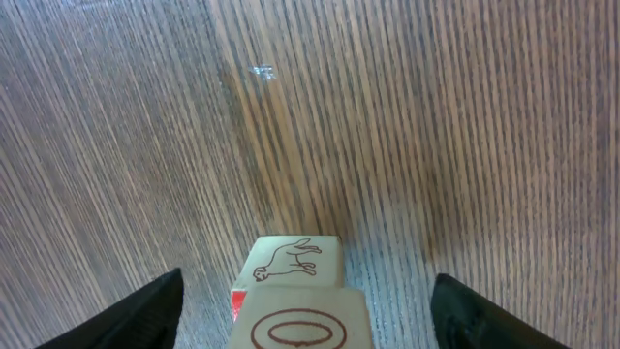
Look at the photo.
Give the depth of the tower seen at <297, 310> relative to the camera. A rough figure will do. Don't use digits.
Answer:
three inches
